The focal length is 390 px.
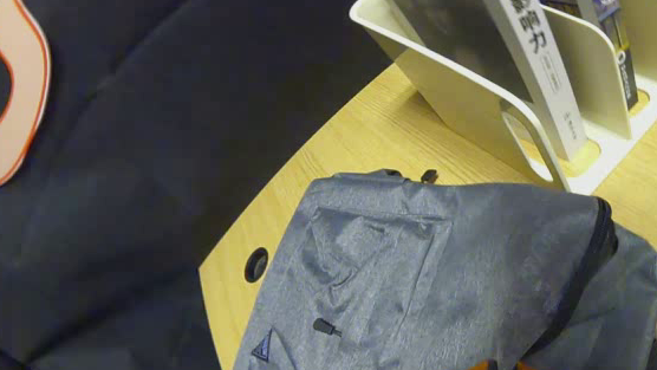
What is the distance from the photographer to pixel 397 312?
0.289 meters

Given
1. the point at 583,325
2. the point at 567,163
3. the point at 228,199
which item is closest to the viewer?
the point at 583,325

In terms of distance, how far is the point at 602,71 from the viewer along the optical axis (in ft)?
0.711

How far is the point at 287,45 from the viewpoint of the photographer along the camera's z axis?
0.516 m

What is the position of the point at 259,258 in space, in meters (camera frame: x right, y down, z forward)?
(-0.107, 0.116, 0.546)

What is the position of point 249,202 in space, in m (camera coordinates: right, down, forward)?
(-0.139, 0.032, 0.650)

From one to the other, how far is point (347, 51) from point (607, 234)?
0.492m

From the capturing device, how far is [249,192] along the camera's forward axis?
638mm

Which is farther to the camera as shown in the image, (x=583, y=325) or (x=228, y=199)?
(x=228, y=199)

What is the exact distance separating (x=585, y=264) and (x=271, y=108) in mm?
493

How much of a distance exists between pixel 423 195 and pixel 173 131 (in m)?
0.376

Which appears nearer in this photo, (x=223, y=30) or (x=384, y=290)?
(x=384, y=290)

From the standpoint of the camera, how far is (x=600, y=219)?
0.614 feet

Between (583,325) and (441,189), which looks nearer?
(583,325)

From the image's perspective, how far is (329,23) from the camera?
20.47 inches

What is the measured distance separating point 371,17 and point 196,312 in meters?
0.625

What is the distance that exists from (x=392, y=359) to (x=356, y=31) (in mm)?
506

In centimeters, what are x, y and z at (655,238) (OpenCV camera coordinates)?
(23.1, 4.3, 19.4)

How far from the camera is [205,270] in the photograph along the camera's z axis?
663mm

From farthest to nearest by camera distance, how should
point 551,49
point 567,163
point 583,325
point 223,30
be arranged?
1. point 223,30
2. point 567,163
3. point 551,49
4. point 583,325

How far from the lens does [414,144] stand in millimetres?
449

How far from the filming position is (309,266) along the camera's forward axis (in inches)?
15.85

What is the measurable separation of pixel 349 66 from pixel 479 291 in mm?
461
